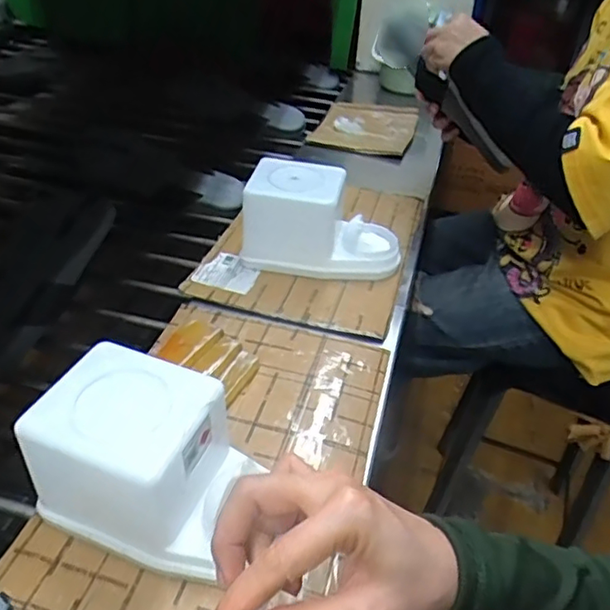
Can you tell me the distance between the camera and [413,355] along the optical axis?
915 millimetres

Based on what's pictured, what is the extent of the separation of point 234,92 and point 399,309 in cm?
72.9

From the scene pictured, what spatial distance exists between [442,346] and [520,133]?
0.347m

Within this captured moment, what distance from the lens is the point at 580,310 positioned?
796 mm

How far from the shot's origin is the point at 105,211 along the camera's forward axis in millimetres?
734

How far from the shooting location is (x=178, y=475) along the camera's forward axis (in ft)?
1.237

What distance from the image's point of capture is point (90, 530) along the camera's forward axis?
0.411 meters

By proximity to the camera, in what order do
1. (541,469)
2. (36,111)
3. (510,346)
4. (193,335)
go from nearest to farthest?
(193,335), (510,346), (36,111), (541,469)

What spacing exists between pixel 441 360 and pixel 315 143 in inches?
17.39

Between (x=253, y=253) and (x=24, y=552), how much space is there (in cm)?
44.1

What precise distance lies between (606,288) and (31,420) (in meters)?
0.706

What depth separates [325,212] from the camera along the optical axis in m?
0.657

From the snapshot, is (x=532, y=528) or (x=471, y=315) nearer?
(x=471, y=315)

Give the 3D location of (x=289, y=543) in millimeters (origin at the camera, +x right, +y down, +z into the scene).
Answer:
(-7, 102, 248)

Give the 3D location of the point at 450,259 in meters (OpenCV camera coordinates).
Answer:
(0.266, -0.084, 1.060)

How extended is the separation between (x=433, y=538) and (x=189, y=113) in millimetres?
1102

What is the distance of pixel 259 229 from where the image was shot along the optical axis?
0.719 metres

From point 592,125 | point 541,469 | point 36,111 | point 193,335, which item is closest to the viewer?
point 193,335

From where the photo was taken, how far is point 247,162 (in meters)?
1.098

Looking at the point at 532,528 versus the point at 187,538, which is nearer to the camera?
the point at 187,538

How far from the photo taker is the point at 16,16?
1618 mm

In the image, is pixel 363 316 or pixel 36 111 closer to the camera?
pixel 363 316

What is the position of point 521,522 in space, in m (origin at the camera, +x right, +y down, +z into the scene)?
(0.508, 0.510, 1.361)
